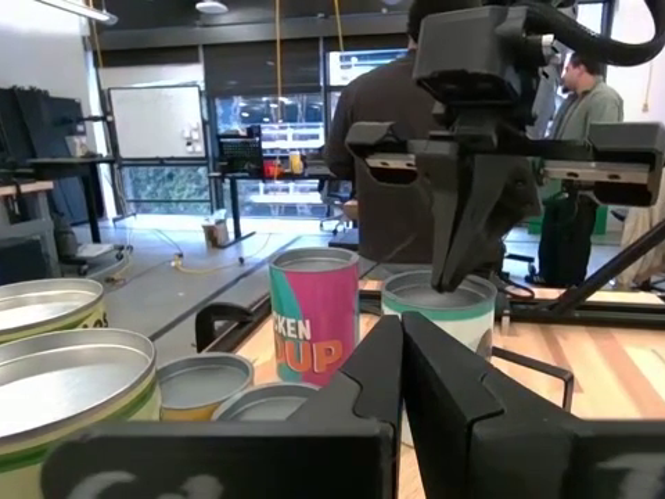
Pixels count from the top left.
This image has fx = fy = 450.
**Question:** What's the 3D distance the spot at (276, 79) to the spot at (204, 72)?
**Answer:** ~78.9 centimeters

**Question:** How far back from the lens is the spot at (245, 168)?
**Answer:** ~433.1 centimeters

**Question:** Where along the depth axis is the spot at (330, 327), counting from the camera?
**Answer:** ~29.9 centimeters

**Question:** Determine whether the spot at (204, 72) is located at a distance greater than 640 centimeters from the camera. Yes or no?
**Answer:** No

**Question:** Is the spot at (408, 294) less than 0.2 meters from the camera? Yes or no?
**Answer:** No

